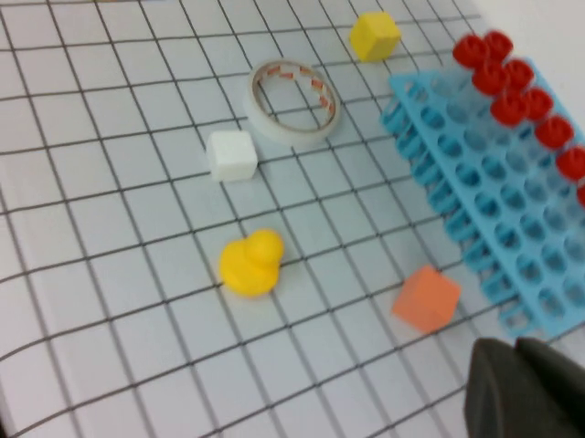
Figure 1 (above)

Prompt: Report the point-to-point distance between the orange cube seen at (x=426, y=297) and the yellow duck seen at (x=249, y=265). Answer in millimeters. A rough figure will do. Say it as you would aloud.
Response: one hundred thirty-nine millimetres

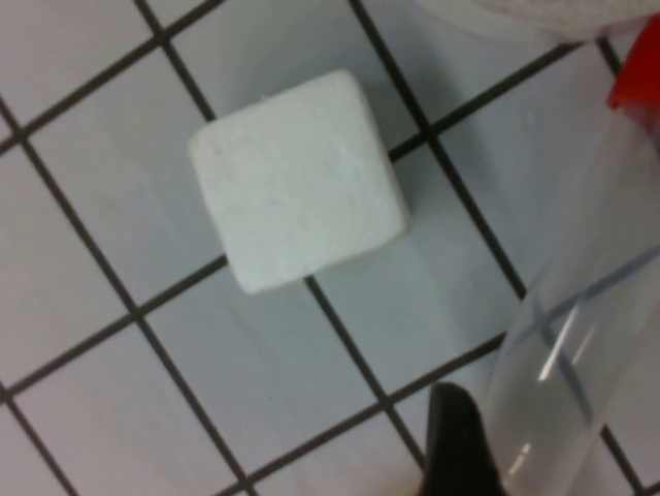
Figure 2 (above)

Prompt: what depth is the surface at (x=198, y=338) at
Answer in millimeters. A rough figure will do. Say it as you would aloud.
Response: one hundred seventy-two millimetres

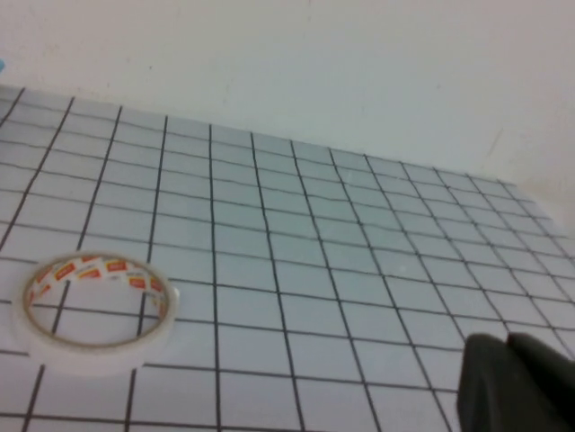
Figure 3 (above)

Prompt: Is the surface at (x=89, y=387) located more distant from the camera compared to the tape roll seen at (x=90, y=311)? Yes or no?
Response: no

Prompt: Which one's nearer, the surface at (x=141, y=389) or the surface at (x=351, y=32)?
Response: the surface at (x=141, y=389)

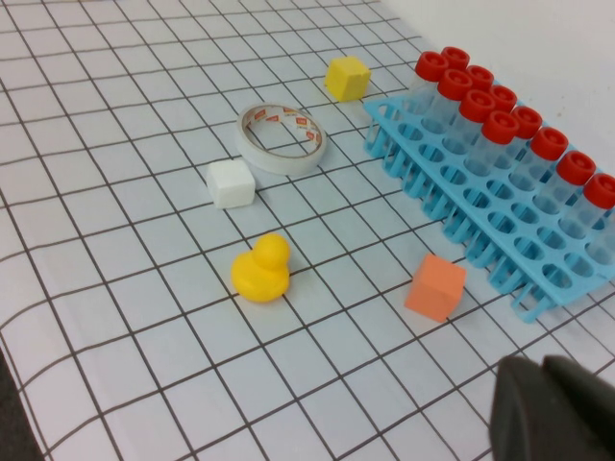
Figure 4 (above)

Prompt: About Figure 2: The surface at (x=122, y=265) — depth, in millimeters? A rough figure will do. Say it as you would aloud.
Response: one hundred seventy-three millimetres

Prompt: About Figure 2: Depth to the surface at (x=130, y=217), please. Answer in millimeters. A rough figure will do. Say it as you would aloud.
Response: one hundred seventy-two millimetres

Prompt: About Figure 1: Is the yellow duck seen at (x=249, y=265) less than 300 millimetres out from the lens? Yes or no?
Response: no

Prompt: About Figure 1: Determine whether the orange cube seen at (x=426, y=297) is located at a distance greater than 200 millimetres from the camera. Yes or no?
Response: yes

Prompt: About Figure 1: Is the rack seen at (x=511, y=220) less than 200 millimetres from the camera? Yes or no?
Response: no

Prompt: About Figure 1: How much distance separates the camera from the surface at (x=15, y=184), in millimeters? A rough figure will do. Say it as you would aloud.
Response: four hundred ten millimetres

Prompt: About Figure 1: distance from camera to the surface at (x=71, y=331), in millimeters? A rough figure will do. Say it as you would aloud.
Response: three hundred seventy-one millimetres

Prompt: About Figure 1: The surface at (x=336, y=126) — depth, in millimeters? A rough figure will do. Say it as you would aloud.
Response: five hundred forty-three millimetres

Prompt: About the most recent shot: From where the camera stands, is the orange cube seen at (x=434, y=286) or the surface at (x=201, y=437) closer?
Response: the surface at (x=201, y=437)

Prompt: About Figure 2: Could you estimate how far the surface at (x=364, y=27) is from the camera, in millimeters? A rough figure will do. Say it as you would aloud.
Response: one hundred sixty millimetres

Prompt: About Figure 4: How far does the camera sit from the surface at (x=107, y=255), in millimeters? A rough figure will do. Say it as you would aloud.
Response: four hundred fifty-eight millimetres

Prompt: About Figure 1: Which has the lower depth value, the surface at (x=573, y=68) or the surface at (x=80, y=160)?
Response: the surface at (x=80, y=160)

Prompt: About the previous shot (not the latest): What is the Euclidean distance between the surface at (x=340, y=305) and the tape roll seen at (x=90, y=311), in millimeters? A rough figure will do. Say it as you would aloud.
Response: one hundred ninety millimetres

